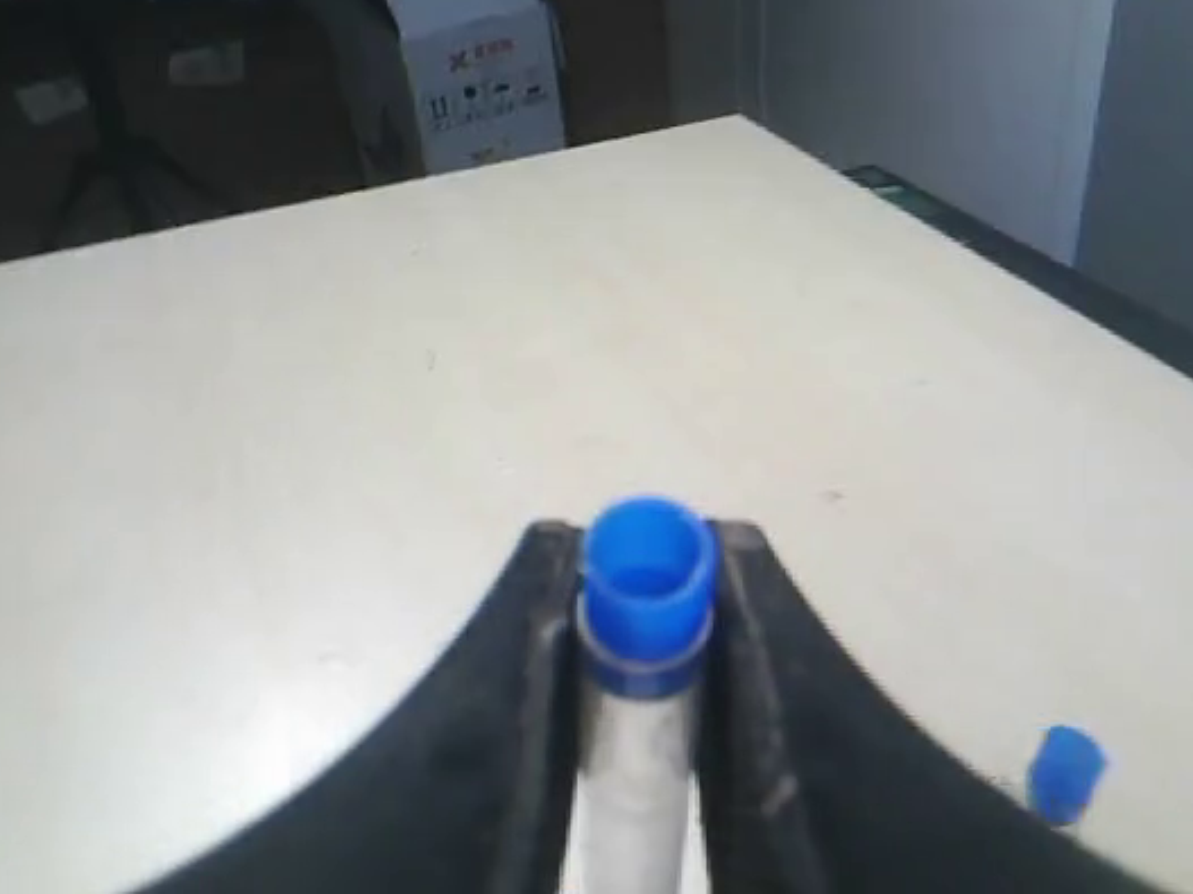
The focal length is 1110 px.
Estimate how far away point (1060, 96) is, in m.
1.003
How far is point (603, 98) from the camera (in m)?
1.748
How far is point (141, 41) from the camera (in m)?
1.661
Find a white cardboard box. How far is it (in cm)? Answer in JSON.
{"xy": [471, 82], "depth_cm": 151.8}
